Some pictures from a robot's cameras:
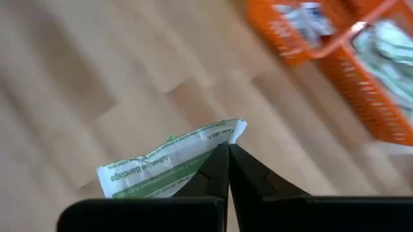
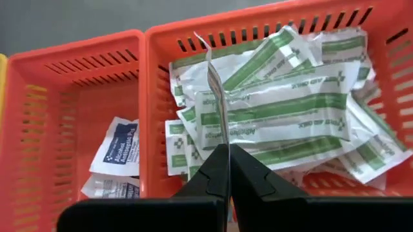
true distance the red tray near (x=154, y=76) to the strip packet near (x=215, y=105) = 4.2 centimetres
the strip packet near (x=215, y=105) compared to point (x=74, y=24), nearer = the strip packet near (x=215, y=105)
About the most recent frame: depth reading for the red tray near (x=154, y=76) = 12.8 centimetres
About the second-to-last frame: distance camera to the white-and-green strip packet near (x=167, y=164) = 10.9 centimetres
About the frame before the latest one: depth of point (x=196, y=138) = 11.2 centimetres
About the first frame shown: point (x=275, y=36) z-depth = 24.5 centimetres
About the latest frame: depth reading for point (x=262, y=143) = 11.3 centimetres
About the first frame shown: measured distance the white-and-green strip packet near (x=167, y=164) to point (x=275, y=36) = 20.5 centimetres
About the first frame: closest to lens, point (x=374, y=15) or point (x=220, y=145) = point (x=220, y=145)
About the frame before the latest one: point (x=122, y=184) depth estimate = 10.5 centimetres
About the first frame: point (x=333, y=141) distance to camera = 25.9 centimetres
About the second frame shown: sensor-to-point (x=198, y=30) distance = 12.5 centimetres
